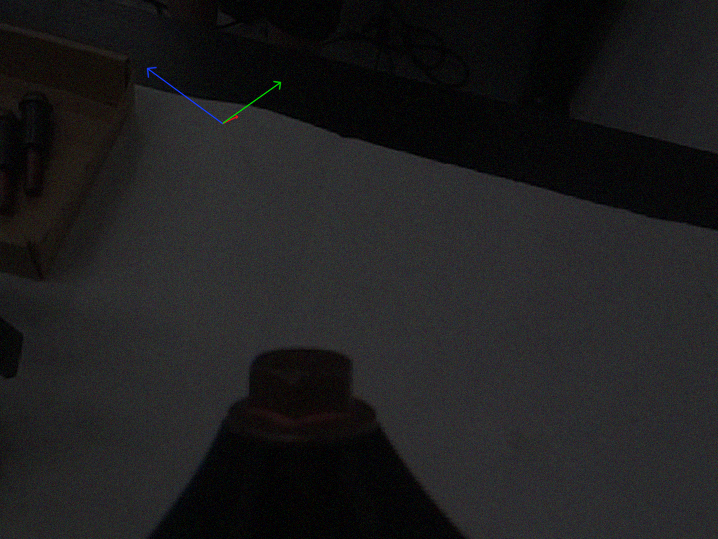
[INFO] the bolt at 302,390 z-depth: 4.3 inches.
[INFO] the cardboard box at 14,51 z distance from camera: 20.8 inches.
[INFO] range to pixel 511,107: 24.1 inches.
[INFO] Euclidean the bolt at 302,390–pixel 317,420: 0.2 inches.
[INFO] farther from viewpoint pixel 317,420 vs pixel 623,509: Pixel 623,509.
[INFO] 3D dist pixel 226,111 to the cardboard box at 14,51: 5.7 inches.
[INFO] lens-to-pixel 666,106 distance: 42.6 inches.
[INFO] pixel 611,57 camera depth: 55.0 inches.
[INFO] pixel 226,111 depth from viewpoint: 22.1 inches.
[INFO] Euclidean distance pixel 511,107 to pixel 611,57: 34.5 inches.
